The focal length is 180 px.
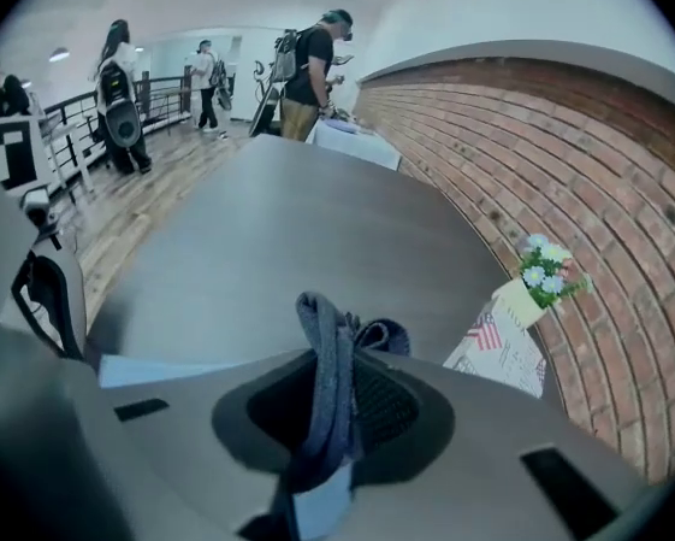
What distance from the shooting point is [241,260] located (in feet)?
0.663

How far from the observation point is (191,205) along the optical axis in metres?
0.229

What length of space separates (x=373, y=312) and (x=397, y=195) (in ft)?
1.304

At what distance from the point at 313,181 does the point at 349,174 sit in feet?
0.494

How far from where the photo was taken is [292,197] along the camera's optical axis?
12.52 inches

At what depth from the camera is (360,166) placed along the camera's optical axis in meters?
0.553

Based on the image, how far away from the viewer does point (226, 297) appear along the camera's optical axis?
17.0cm

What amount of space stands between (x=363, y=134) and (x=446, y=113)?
64.3 centimetres

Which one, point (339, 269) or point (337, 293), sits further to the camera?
point (339, 269)

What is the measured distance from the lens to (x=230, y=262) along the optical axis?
19.6 cm

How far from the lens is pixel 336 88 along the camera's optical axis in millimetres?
2495

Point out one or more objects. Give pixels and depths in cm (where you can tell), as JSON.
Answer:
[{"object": "notebook", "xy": [146, 370]}, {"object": "cloth", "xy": [325, 330], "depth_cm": 10.7}]

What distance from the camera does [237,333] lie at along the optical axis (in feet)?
0.505

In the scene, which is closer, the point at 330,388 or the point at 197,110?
the point at 330,388

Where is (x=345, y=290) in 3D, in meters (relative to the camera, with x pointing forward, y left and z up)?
(0.224, -0.010, -0.025)

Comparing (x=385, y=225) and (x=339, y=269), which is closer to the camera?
(x=339, y=269)

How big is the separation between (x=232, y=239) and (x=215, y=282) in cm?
6.9

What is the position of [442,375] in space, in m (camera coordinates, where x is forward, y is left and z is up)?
(0.065, -0.043, -0.044)
